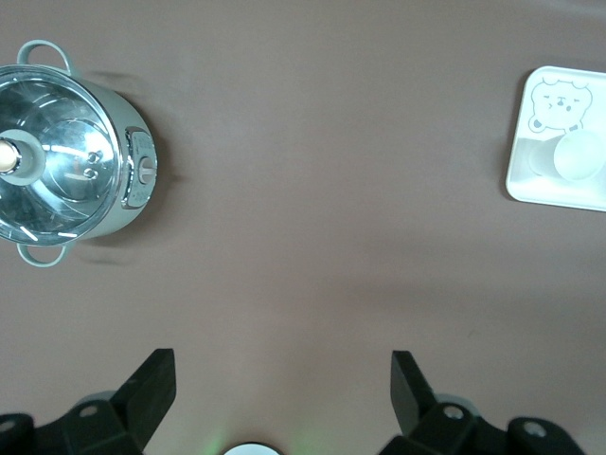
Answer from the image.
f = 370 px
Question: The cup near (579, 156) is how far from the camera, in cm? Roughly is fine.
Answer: 53 cm

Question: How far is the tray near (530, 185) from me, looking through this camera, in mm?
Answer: 622 mm

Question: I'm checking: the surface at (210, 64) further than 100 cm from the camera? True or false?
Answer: false

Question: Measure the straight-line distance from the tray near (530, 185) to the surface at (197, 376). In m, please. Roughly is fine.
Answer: 0.69 m

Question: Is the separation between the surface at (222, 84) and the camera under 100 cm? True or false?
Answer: true

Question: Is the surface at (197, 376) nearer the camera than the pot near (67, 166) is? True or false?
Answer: false

